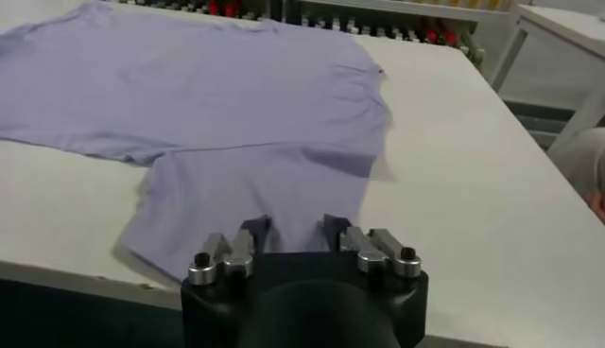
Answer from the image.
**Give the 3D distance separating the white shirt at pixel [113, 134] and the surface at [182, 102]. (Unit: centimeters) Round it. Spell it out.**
no white shirt in view

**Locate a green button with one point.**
no green button visible

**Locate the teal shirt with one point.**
can't see any teal shirt

**What is the distance between the camera and the shirt at pixel [218, 105] (centimeters)? Round it. Spell it out.**
thirty-four centimetres

